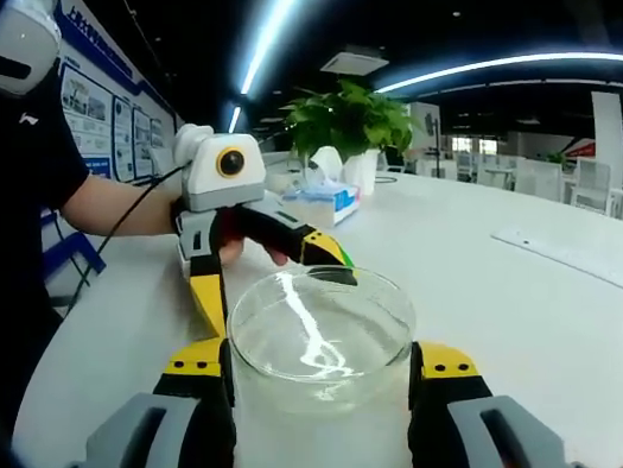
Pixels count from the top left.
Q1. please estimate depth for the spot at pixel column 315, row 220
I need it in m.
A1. About 0.413 m.

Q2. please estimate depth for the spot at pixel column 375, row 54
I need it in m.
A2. About 3.192 m.

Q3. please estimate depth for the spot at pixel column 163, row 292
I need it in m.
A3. About 0.227 m.

